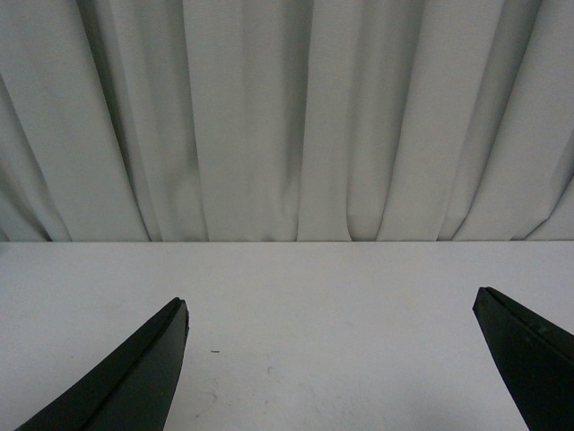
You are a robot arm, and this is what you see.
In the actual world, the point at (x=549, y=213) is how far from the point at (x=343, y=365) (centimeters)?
Best guess: 41.5cm.
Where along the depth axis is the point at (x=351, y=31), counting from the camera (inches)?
It's roughly 14.9in from the lens.
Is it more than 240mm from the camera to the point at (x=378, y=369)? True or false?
true
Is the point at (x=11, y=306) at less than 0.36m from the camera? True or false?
false
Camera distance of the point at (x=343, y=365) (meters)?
Maybe 0.390m.
